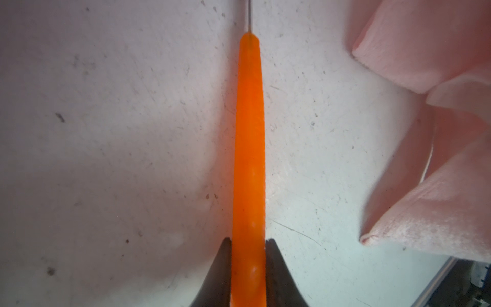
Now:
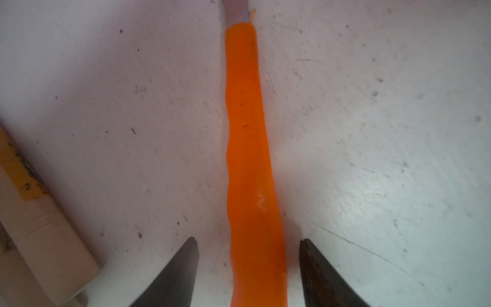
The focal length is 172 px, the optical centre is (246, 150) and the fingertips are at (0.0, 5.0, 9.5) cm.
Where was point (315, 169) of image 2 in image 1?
[274, 175]
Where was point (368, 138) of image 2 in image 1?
[307, 153]
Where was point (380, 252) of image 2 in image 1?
[307, 233]
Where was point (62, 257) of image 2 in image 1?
out of view
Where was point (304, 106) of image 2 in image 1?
[272, 123]
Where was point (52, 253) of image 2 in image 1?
out of view
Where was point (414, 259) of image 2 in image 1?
[323, 234]
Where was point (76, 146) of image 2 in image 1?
out of view
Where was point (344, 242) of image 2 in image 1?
[288, 230]
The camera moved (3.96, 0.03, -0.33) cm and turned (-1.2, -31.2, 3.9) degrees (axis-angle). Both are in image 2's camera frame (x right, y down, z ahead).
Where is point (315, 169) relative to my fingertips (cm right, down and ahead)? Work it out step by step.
Same point in image 1: (274, 175)
Lens distortion: small
Corrected for the turn = (274, 175) rotated by (1.2, 31.2, -3.9) degrees = (395, 172)
Disparity in x = 395 - 315 = 80 px
Pixels from centre = 395 - 246 = 149 px
Depth = (focal length · move right - pixels from centre · move ahead) / disparity = (172 · 3.96 - 149 · (-0.33)) / 80 = (681.12 - (-49.17)) / 80 = 730.29 / 80 = 9.1 cm
Right of the camera = (x - centre x) · depth / focal length = (315 - 246) · 9.1 / 172 = 3.7 cm
Down from the camera = (y - centre y) · depth / focal length = (169 - 150) · 9.1 / 172 = 1.0 cm
Offset = (right, down, depth) - fingertips = (3.7, 1.0, 9.1) - (0.0, 5.0, 9.5) = (3.7, -4.0, -0.4) cm
Would the fingertips close on that exact spot? no
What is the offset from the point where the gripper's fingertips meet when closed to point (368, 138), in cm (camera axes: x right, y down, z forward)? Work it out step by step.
Same point in image 1: (307, 153)
Lens distortion: small
Corrected for the turn = (307, 153) rotated by (1.2, 31.2, -3.9) degrees = (456, 139)
Disparity in x = 456 - 368 = 88 px
Pixels from centre = 456 - 246 = 210 px
Depth = (focal length · move right - pixels from centre · move ahead) / disparity = (172 · 3.96 - 210 · (-0.33)) / 88 = (681.12 - (-69.3)) / 88 = 750.42 / 88 = 8.5 cm
Right of the camera = (x - centre x) · depth / focal length = (368 - 246) · 8.5 / 172 = 6.0 cm
Down from the camera = (y - centre y) · depth / focal length = (138 - 150) · 8.5 / 172 = -0.6 cm
Offset = (right, down, depth) - fingertips = (6.0, -0.6, 8.5) - (0.0, 5.0, 9.5) = (6.0, -5.6, -1.0) cm
Would the fingertips close on that exact spot? no
